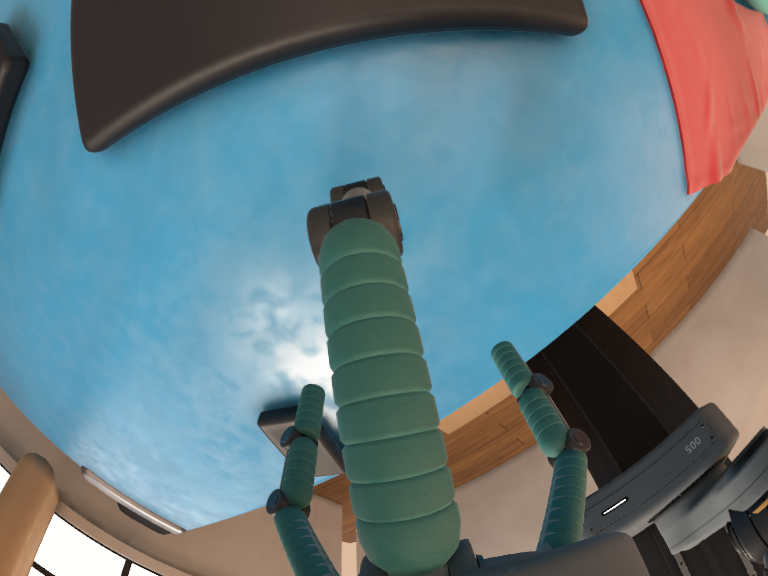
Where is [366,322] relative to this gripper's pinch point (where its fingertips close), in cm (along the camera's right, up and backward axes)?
(-0.9, 1.7, 12.9)

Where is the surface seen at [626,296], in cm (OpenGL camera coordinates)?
(114.6, -4.0, -116.0)

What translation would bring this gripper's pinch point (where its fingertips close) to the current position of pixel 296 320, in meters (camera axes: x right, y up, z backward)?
(-0.087, -0.008, -0.103)

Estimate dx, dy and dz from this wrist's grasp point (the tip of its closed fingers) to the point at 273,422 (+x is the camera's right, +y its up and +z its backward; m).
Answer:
(-0.129, -0.126, -0.132)

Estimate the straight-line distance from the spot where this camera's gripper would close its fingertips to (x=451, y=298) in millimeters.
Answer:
116

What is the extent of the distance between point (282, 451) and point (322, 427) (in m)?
0.066

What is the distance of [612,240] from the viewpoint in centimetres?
25.9

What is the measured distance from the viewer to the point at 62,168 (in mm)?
184

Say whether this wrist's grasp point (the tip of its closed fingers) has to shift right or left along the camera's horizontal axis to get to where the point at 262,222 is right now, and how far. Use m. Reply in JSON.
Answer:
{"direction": "left", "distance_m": 0.105}

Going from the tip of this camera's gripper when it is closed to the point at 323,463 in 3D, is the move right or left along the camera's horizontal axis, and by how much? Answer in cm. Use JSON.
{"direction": "left", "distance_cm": 8.2}

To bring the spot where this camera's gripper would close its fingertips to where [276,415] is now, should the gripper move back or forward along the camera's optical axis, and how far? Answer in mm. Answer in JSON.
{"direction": "forward", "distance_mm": 137}

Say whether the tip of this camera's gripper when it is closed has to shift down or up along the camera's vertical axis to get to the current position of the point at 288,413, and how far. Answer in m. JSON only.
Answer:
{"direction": "down", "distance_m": 0.115}

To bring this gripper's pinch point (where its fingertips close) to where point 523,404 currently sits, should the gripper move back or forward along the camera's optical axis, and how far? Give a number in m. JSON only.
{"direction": "back", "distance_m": 0.033}

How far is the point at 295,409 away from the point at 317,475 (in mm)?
124

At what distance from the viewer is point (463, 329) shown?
293mm

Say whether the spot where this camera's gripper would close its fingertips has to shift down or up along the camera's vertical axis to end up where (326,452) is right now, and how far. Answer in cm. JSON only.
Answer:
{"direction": "down", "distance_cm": 17.4}

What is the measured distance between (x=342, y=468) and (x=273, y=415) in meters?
0.120

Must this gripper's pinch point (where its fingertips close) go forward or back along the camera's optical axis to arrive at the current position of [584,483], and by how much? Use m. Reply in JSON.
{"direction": "back", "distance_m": 0.086}

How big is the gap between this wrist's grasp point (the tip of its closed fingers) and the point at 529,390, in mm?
82

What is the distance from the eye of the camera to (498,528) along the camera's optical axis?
4.401ft
